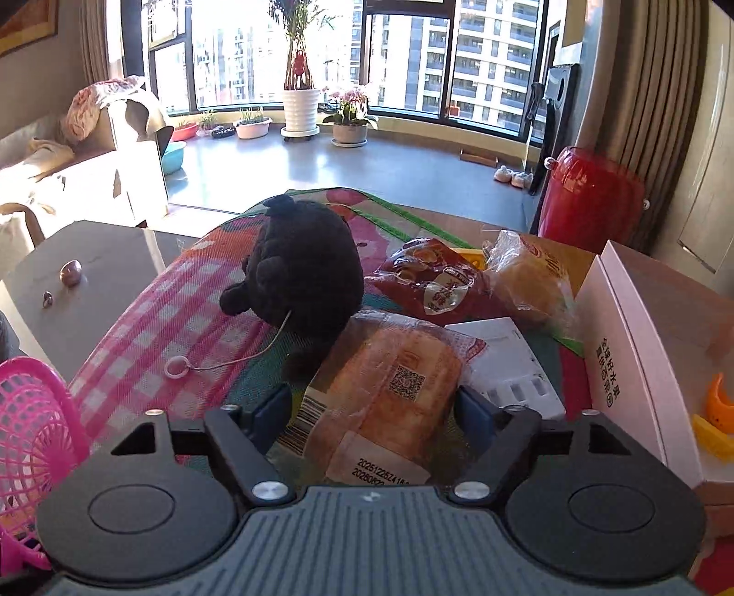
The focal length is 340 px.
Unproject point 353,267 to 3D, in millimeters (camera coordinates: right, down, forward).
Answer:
(-11, -23, 189)

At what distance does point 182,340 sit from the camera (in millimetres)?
199

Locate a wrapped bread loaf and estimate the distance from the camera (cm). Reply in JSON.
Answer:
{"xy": [385, 385], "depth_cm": 14.4}

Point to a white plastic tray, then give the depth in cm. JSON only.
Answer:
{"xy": [504, 361], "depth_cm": 18.1}

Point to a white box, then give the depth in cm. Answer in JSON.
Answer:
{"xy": [642, 321], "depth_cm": 14.2}

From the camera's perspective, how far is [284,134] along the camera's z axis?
7.778 feet

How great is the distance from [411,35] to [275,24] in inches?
47.22

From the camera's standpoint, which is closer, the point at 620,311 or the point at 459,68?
the point at 620,311

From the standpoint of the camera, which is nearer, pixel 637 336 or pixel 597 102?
pixel 637 336

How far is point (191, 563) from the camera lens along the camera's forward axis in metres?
0.034

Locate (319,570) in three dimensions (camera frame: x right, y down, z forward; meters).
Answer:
(-0.007, 0.037, 0.038)

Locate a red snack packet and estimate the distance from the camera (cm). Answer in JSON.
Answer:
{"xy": [426, 279], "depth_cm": 23.3}

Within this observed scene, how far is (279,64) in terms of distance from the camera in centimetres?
234.3

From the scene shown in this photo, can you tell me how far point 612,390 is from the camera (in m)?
0.155

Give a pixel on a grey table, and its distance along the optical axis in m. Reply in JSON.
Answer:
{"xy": [101, 256], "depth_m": 0.487}

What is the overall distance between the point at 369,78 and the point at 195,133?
1.718 meters

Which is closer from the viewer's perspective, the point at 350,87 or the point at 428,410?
the point at 428,410

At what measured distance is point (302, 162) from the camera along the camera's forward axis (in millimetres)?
2026

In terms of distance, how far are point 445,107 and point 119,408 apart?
9.200ft

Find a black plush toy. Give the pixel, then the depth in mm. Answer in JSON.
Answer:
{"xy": [302, 271], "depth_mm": 174}

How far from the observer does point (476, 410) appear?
112 mm

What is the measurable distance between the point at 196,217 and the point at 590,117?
1.609m

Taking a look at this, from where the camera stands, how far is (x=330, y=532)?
0.045m
